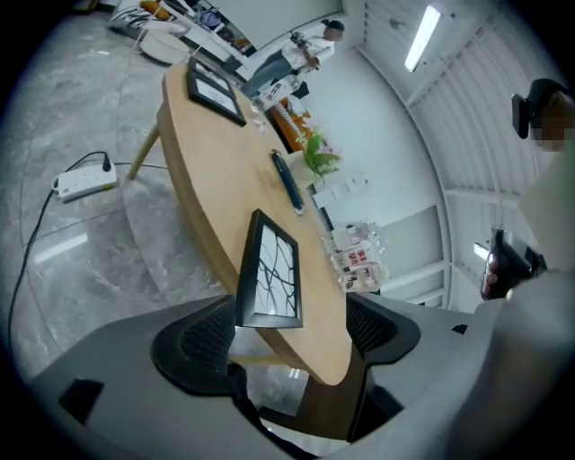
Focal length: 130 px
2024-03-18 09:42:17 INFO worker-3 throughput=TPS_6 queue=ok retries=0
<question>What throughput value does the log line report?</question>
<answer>TPS_6</answer>
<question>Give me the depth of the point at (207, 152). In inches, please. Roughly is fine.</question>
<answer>6 in</answer>
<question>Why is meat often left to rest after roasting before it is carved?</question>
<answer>Resting helps the meat keep its juices when it is cut.</answer>
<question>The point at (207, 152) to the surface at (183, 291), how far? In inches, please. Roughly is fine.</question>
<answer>20 in</answer>
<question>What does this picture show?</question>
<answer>A tilted wide-angle view from a gripper shows a wooden table with black-framed items on it in a bright room, with people standing nearby.</answer>
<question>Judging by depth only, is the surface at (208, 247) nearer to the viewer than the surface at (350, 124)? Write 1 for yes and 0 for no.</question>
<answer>1</answer>
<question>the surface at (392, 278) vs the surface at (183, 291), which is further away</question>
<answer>The surface at (392, 278)</answer>
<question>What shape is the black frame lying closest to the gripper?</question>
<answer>Rectangular</answer>
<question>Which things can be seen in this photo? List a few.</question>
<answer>Wooden table, black frames, power strip, green plant, people</answer>
